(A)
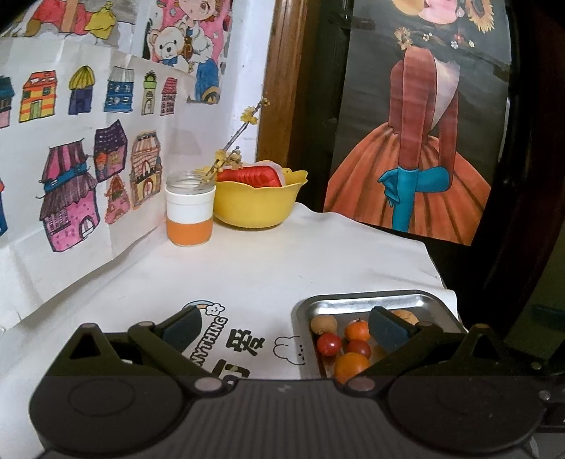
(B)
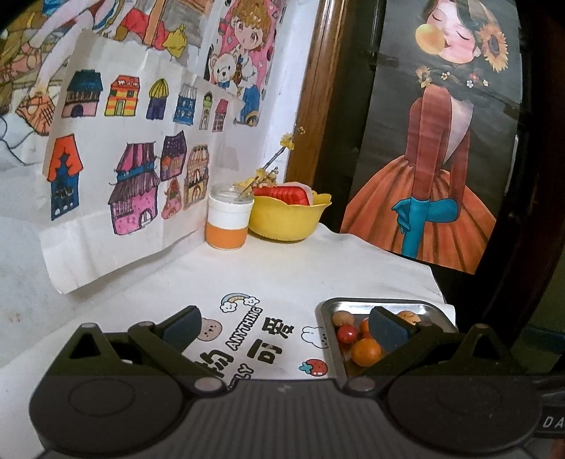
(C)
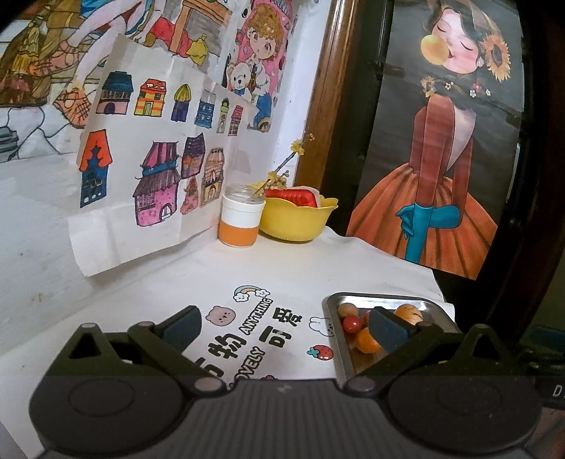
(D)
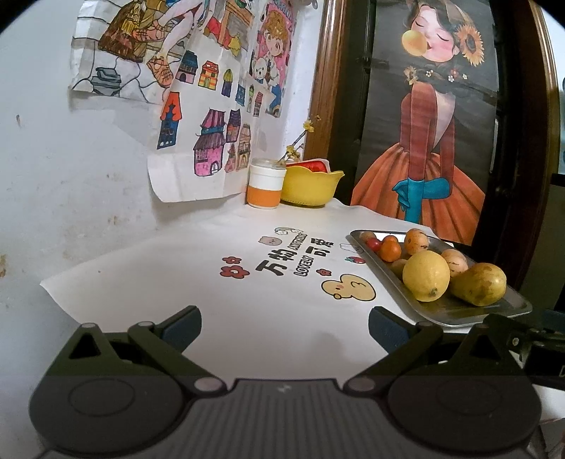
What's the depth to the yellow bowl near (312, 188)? 62.2 centimetres.
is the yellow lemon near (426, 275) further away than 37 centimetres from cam No.
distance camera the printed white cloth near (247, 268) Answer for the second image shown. 42.5 centimetres.
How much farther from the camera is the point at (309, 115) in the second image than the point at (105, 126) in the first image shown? 39.6 centimetres.
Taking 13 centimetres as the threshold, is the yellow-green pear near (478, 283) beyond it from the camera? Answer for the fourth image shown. Yes.
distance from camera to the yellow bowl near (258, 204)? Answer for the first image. 43.4 centimetres.
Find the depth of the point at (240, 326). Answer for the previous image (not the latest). 29.4 centimetres.
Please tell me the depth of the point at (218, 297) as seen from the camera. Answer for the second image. 33.8 centimetres.
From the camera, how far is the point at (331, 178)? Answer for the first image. 80.4 centimetres.
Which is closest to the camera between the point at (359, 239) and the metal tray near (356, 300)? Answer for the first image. The metal tray near (356, 300).
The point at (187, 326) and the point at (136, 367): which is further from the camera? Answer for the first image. The point at (187, 326).
